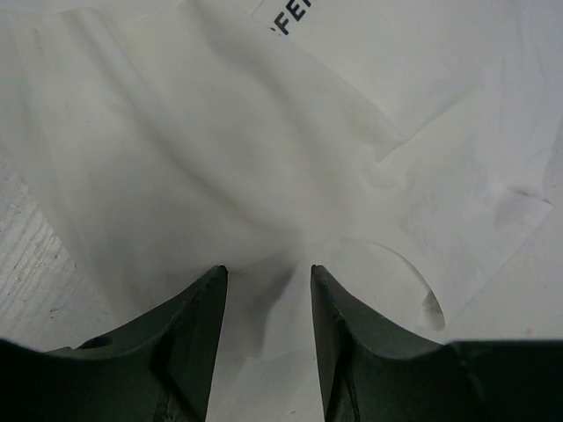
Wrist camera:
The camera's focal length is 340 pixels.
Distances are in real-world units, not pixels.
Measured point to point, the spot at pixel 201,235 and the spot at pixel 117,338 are 0.074 m apart.
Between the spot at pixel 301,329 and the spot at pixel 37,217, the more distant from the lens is the spot at pixel 301,329.
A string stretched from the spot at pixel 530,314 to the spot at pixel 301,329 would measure 0.180 m.
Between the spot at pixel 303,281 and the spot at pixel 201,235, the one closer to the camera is the spot at pixel 201,235.
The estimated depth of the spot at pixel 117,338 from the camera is 0.073 m.
